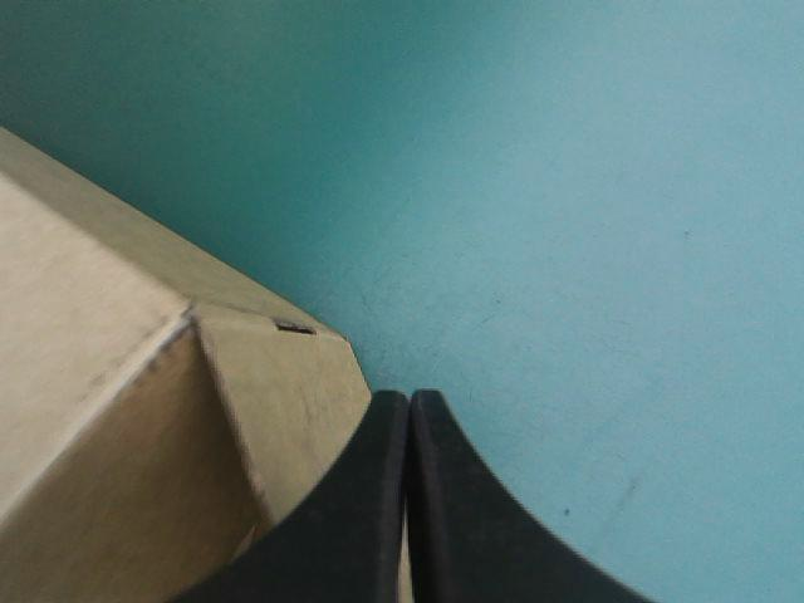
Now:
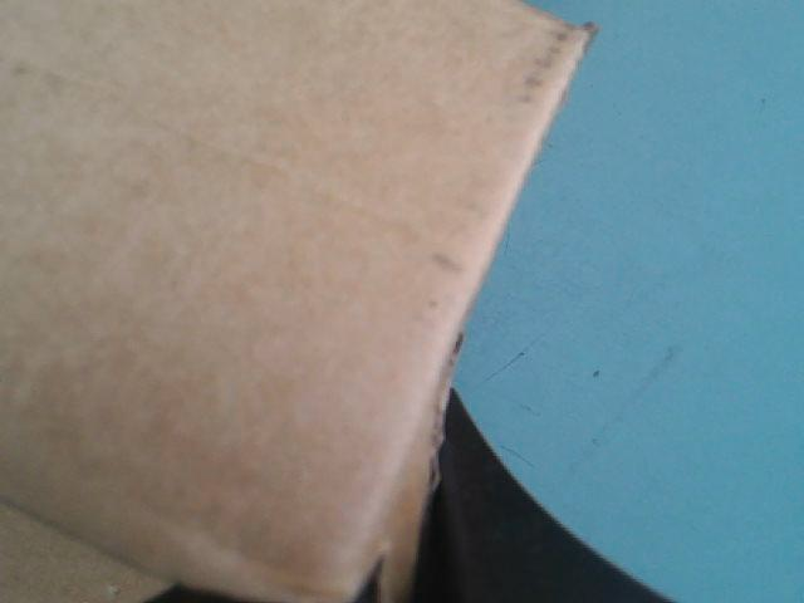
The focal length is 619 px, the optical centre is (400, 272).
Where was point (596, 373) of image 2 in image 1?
[566, 511]
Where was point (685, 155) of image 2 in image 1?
[623, 298]
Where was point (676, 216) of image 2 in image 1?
[622, 355]
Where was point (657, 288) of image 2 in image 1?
[614, 423]
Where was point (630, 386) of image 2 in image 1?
[599, 519]
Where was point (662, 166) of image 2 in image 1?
[603, 311]
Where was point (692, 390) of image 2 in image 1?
[659, 517]
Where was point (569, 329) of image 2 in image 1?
[537, 472]
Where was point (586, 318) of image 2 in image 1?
[551, 459]
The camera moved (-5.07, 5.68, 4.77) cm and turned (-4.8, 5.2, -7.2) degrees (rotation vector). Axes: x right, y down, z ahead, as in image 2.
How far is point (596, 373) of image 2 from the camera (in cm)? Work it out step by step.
Same point in image 1: (566, 511)
Lens distortion: small
With the camera's turn undone = (566, 511) rotated by (4.8, -5.2, 7.2) degrees = (477, 464)
Parallax in x = 477 - 596 = -119 px
Pixels from centre = 477 - 400 = 77 px
Depth = (focal length * move right - pixels from centre * move ahead) / parallax = (619 * (-5.07) - 77 * 4.77) / (-119) = (-3138.33 - 367.29) / (-119) = -3505.62 / (-119) = 29.5 cm
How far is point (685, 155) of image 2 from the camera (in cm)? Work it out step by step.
Same point in image 1: (623, 298)
Lens distortion: small
With the camera's turn undone = (623, 298) rotated by (4.8, -5.2, 7.2) degrees = (560, 270)
Parallax in x = 560 - 685 = -125 px
Pixels from centre = 560 - 400 = 160 px
Depth = (focal length * move right - pixels from centre * move ahead) / parallax = (619 * (-5.07) - 160 * 4.77) / (-125) = (-3138.33 - 763.2) / (-125) = -3901.53 / (-125) = 31.2 cm
